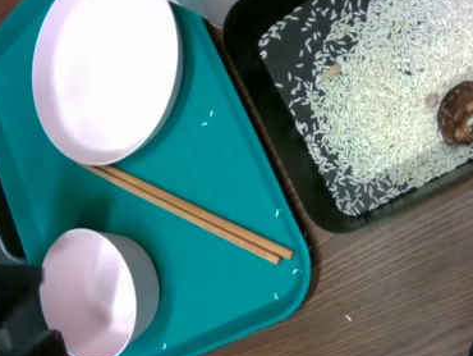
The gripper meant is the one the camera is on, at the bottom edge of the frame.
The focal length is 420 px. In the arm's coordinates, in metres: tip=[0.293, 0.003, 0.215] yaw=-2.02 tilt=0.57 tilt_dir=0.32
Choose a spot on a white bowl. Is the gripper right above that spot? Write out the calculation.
White bowl: pixel (99, 292)
Where the gripper would land: (394, 242)
Gap right in the image: about -0.283 m
Gap up in the image: about -0.065 m
Image right, in the arm's axes = (cos(yaw), sin(yaw)) = (cos(-2.02), sin(-2.02)) = (-0.434, -0.901)
Image up, in the arm's axes = (-sin(yaw), cos(yaw)) = (0.901, -0.434)
Move = gap right * image right + gap up * image up = -0.283 * (-0.434, -0.901) + (-0.065) * (0.901, -0.434) = (0.064, 0.283) m
New position = tip + move = (0.293, 0.003) + (0.064, 0.283) = (0.357, 0.286) m
Distance to move = sqrt(0.064^2 + 0.283^2) = 0.290 m
Lined up (within 0.02 m)? 0.290 >= 0.02, so no
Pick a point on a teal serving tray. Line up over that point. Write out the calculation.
Teal serving tray: pixel (230, 293)
Where the gripper would land: (394, 242)
Gap right in the image: about -0.134 m
Gap up in the image: about -0.051 m
Image right, in the arm's axes = (cos(yaw), sin(yaw)) = (cos(-2.02), sin(-2.02)) = (-0.434, -0.901)
Image up, in the arm's axes = (-sin(yaw), cos(yaw)) = (0.901, -0.434)
Move = gap right * image right + gap up * image up = -0.134 * (-0.434, -0.901) + (-0.051) * (0.901, -0.434) = (0.012, 0.143) m
New position = tip + move = (0.293, 0.003) + (0.012, 0.143) = (0.305, 0.146) m
Distance to move = sqrt(0.012^2 + 0.143^2) = 0.144 m
Lined up already (within 0.02 m)? 0.144 >= 0.02, so no
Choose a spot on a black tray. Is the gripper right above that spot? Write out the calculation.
Black tray: pixel (261, 4)
Where the gripper would land: (394, 242)
Gap right in the image: about -0.094 m
Gap up in the image: about 0.177 m
Image right, in the arm's axes = (cos(yaw), sin(yaw)) = (cos(-2.02), sin(-2.02)) = (-0.434, -0.901)
Image up, in the arm's axes = (-sin(yaw), cos(yaw)) = (0.901, -0.434)
Move = gap right * image right + gap up * image up = -0.094 * (-0.434, -0.901) + 0.177 * (0.901, -0.434) = (0.200, 0.008) m
New position = tip + move = (0.293, 0.003) + (0.200, 0.008) = (0.493, 0.011) m
Distance to move = sqrt(0.200^2 + 0.008^2) = 0.200 m
Lined up (within 0.02 m)? 0.200 >= 0.02, so no
